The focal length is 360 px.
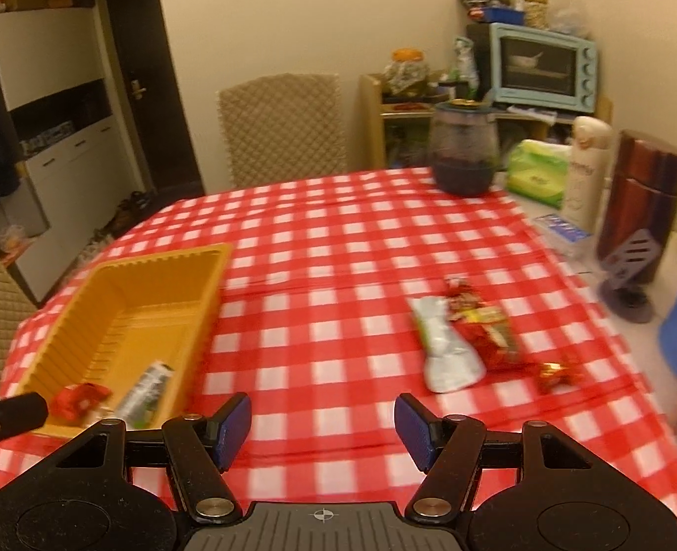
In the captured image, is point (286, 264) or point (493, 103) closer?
point (286, 264)

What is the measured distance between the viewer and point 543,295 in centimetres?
40.4

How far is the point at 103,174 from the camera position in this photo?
249.8 cm

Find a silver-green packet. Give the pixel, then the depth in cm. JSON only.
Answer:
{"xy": [445, 353], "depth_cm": 32.7}

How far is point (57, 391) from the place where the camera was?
1.030 ft

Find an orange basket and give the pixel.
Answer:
(205, 271)

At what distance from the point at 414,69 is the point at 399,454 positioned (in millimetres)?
1284

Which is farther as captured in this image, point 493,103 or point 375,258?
point 493,103

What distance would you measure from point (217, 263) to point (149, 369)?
143 mm

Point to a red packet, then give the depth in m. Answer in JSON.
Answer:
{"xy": [79, 400], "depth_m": 0.305}

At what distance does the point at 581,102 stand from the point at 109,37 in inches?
135.29

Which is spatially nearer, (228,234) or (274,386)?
(274,386)

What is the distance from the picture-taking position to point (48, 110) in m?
1.894

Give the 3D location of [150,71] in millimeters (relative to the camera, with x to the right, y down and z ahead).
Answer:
(-1606, -1837, 2585)

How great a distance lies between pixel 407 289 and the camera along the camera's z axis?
0.436 m

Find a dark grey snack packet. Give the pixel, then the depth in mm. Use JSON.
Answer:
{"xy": [148, 390], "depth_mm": 313}

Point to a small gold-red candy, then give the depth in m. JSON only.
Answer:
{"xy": [554, 375], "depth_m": 0.292}

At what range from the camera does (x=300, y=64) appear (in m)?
1.306

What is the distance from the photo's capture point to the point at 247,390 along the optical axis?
33.8 centimetres

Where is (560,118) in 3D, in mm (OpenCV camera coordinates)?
(810, -589, 1087)

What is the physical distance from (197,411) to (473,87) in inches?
53.66

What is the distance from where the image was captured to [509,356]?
1.026ft

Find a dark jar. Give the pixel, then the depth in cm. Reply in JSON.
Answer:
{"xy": [463, 150], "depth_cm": 59.2}
